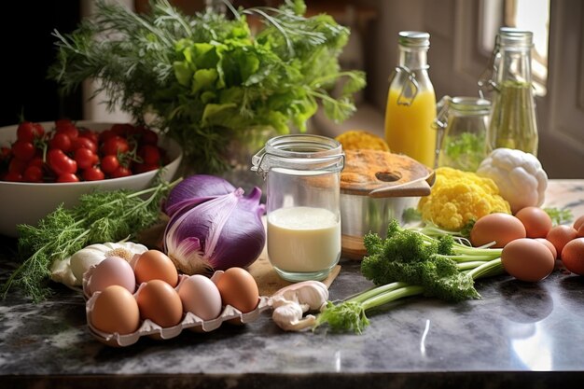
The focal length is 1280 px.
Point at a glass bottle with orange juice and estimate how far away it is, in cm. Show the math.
Position in the image: (411, 102)
Opposite edges: (411, 31), (412, 158)
Apparent size = √((412 - 411)² + (158 - 31)²) = 127 px
Physical size ≈ 18.0 cm
Distance = focal length · physical size / apparent size = 1280 · 18.0 / 127 = 181.4 cm
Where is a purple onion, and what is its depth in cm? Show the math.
Position in the image: (216, 233)
Opposite edges: (166, 253), (263, 214)
Apparent size = √((263 - 166)² + (253 - 214)²) = 105 px
Physical size ≈ 12.6 cm
Distance = focal length · physical size / apparent size = 1280 · 12.6 / 105 = 153.6 cm
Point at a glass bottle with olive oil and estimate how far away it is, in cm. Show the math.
Position in the image: (513, 93)
Opposite edges: (512, 28), (513, 147)
Apparent size = √((513 - 512)² + (147 - 28)²) = 119 px
Physical size ≈ 16.6 cm
Distance = focal length · physical size / apparent size = 1280 · 16.6 / 119 = 178.6 cm
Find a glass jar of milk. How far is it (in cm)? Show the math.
Position in the image: (302, 203)
Opposite edges: (298, 134), (304, 280)
Apparent size = √((304 - 298)² + (280 - 134)²) = 146 px
Physical size ≈ 17.3 cm
Distance = focal length · physical size / apparent size = 1280 · 17.3 / 146 = 151.7 cm
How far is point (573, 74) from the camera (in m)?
1.974
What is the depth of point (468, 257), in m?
1.519
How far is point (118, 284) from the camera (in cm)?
138.8
